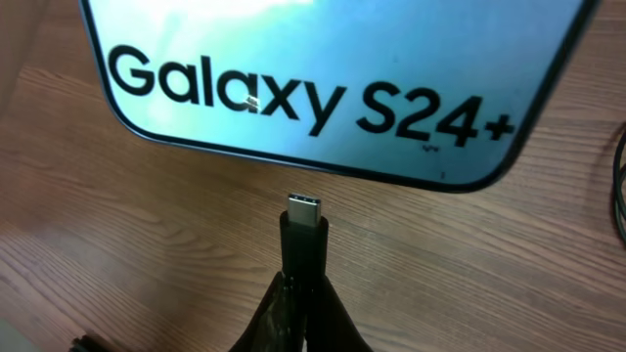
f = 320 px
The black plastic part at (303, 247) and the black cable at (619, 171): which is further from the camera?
the black cable
